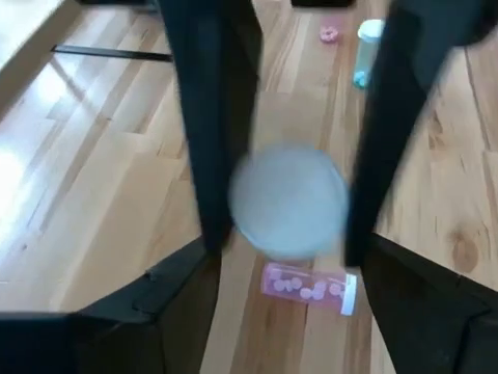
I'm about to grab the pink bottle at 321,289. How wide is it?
0.023 metres
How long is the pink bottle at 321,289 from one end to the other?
0.067 metres
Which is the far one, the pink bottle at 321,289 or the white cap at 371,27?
the white cap
